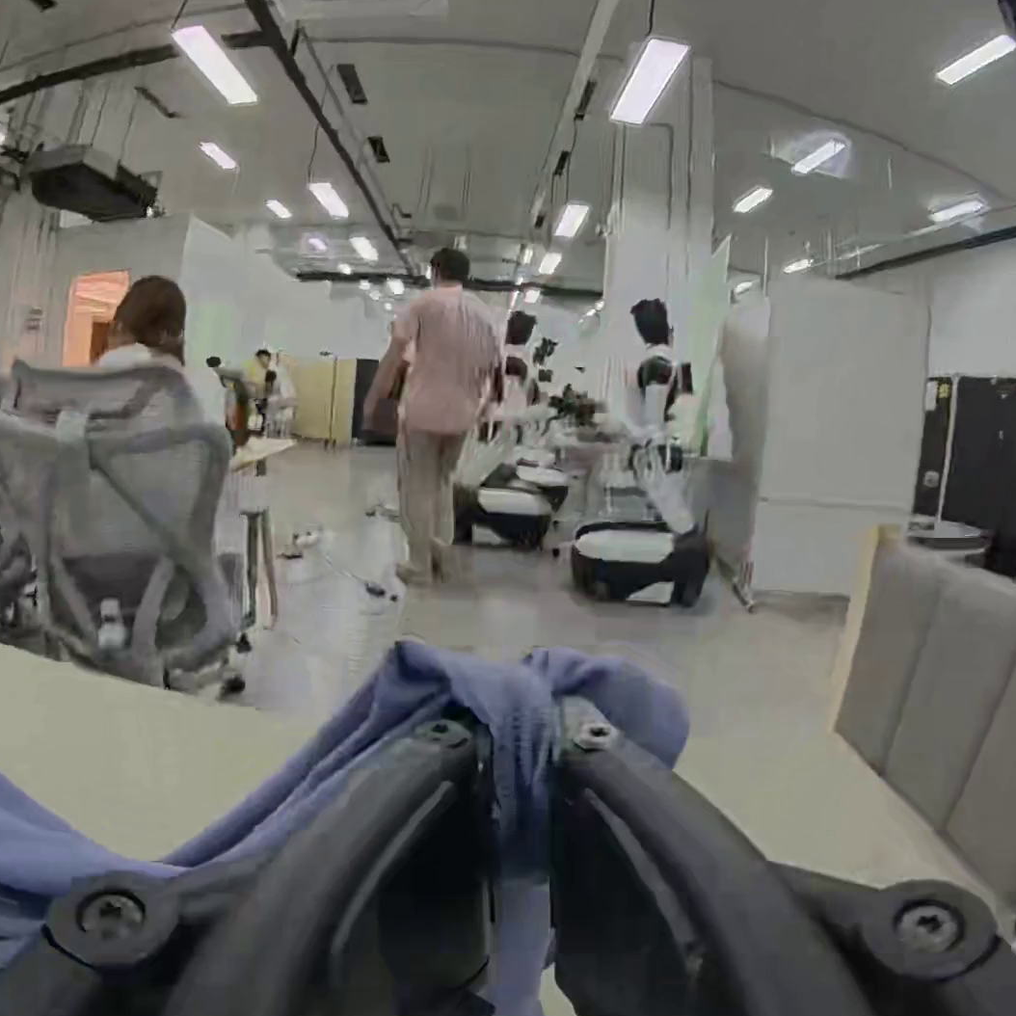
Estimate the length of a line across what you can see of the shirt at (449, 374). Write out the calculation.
Real span ≈ 71.5 cm
Edges: (443, 287), (454, 434)
Span in the image = sqrt((454 - 443)^2 + (434 - 287)^2) = 147 px
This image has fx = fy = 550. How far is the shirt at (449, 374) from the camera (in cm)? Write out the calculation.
Distance from the camera = focal length * real span / span in the image = 550 * 71.5 / 147 = 267.5 cm
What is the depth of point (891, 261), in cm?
641.9
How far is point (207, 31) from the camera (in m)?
2.49
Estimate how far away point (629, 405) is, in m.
2.63
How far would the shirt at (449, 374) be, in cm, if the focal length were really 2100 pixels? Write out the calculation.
Distance from the camera = focal length * real span / span in the image = 2100 * 71.5 / 147 = 1021.4 cm
